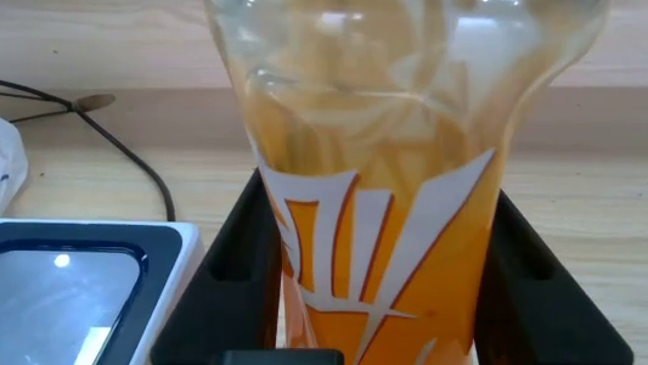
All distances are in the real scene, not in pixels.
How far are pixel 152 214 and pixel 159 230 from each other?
5.47 inches

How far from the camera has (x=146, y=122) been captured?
396mm

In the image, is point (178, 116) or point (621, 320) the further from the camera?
point (178, 116)

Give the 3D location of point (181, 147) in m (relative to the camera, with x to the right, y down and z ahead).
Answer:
(-0.123, -0.030, 0.348)

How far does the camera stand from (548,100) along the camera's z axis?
0.35 meters

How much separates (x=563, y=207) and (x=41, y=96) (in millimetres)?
516

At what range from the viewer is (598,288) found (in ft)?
0.64

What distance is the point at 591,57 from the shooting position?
36.1cm

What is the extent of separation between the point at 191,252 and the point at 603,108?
36.3 centimetres

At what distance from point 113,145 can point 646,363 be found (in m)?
0.40

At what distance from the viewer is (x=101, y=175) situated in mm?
319

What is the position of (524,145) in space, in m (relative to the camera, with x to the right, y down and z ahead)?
(0.156, -0.029, 0.301)

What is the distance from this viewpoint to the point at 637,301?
18.8 cm

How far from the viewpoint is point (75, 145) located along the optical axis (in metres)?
0.36

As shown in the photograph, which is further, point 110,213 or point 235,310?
point 110,213

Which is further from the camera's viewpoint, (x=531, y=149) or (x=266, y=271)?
(x=531, y=149)

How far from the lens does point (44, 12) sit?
43.4cm

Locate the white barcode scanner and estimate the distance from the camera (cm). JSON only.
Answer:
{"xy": [61, 287], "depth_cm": 13.3}
